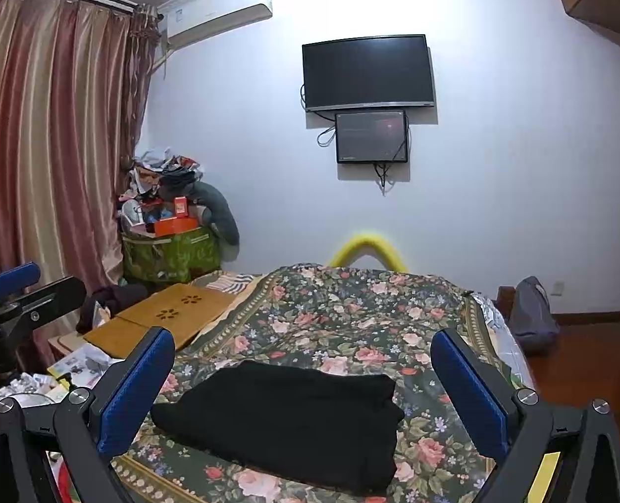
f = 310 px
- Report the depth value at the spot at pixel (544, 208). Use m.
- 1.39 metres.
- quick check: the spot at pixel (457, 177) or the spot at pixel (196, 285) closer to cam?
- The spot at pixel (196, 285).
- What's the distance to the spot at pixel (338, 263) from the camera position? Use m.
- 1.85 metres.
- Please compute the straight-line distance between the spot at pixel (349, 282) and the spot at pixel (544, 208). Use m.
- 1.33 metres.
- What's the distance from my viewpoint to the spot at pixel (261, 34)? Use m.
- 1.63 metres.
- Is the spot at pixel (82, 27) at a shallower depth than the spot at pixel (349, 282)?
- Nope.
